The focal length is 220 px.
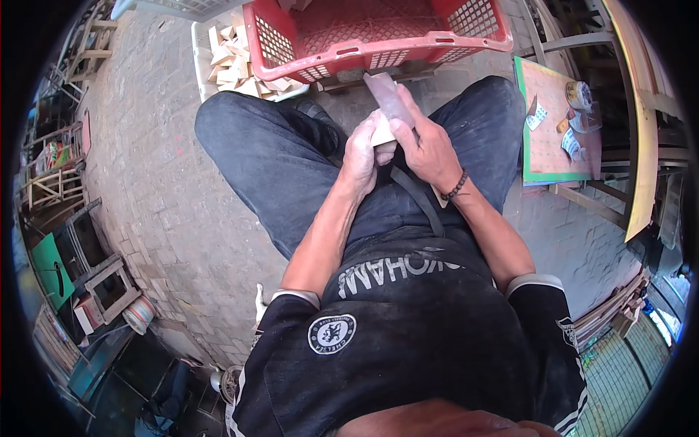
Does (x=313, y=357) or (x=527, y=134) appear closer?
(x=313, y=357)

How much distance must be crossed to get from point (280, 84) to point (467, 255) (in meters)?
0.62

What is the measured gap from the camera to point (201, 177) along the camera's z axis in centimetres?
75.8

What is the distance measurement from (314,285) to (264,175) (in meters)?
0.19

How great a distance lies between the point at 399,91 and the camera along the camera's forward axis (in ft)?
0.93

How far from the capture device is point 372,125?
0.29 metres

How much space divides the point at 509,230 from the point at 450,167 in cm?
14.5

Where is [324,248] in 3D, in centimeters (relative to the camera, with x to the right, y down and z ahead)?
(-4.9, 4.5, 33.8)

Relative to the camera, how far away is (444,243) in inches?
12.39

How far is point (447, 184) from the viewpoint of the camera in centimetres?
29.4

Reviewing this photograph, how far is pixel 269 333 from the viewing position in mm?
246

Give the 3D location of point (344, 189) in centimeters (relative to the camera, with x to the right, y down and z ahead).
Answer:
(-1.5, -4.3, 31.2)

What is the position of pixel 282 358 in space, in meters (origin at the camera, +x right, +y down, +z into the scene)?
(-0.077, 0.146, 0.193)

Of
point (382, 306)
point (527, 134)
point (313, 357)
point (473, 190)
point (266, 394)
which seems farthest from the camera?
point (527, 134)

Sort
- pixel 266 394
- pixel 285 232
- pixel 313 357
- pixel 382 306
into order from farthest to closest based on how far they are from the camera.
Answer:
pixel 285 232 → pixel 382 306 → pixel 313 357 → pixel 266 394

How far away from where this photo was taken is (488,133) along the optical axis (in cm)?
34.6

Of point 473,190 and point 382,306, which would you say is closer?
point 382,306

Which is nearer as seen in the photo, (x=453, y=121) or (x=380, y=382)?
(x=380, y=382)

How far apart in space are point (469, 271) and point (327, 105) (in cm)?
65.6

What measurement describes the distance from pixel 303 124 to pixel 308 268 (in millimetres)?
305

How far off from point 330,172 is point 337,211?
81 mm

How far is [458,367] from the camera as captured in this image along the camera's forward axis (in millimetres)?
148

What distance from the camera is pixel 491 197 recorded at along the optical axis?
0.38 metres
